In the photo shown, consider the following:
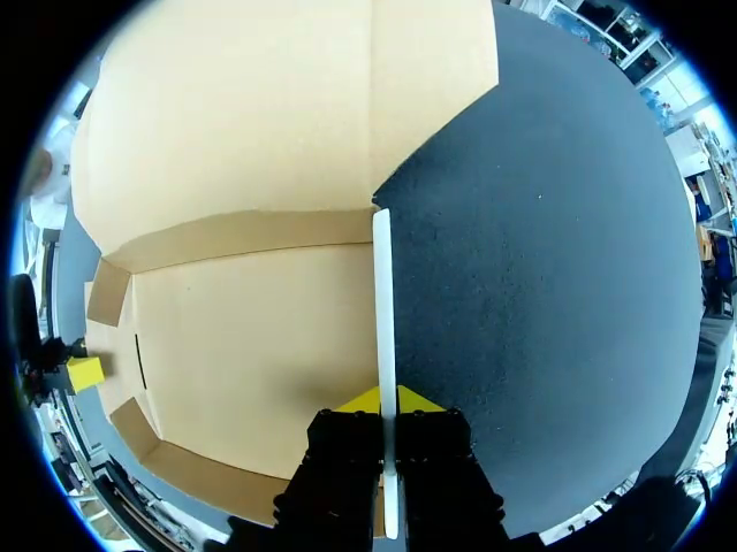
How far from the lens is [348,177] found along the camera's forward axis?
0.356 ft

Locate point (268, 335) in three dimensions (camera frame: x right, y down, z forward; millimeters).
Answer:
(-55, 19, 102)

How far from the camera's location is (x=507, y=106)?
10.9cm

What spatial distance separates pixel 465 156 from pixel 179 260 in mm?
170

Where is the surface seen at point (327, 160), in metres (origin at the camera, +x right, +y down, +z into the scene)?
(-0.030, -0.069, 0.108)

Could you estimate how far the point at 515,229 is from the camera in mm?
109

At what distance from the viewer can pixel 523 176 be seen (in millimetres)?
109

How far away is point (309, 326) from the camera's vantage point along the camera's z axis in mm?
105

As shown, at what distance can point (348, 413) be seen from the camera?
0.072 meters

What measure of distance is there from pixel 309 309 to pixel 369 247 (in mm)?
39

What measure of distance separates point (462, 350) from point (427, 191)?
0.255 feet

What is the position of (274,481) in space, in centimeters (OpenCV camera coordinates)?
(-6.6, 11.0, 10.0)

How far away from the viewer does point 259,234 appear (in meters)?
0.109

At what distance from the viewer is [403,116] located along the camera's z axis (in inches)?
4.29

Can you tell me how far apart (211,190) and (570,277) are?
21.7cm

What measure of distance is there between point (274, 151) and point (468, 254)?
11.9 centimetres

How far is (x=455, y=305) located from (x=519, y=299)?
1.38 inches

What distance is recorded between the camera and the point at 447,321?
109mm
